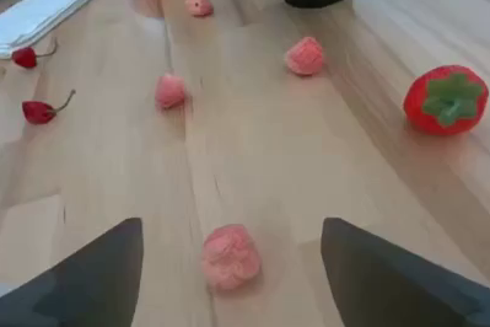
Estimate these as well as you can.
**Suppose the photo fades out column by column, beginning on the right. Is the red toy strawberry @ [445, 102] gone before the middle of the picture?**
yes

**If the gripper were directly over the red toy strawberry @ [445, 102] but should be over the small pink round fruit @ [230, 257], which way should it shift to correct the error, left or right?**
left

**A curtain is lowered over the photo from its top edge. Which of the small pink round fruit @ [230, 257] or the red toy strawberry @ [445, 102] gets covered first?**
the red toy strawberry

